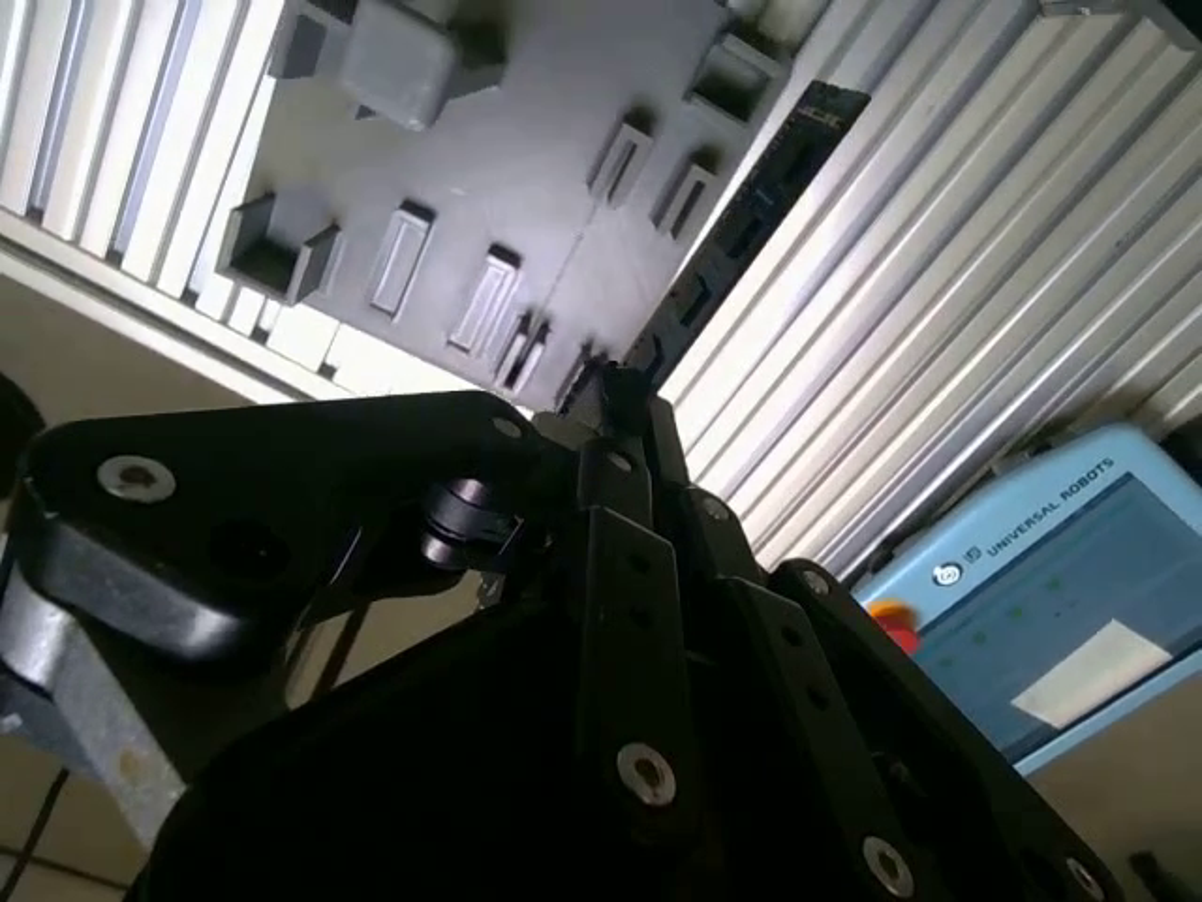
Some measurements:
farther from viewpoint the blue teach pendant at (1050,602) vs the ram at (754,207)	The blue teach pendant.
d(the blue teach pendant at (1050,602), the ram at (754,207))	40.3 cm.
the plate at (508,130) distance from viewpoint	34.6 cm.
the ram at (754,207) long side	6.6 cm.
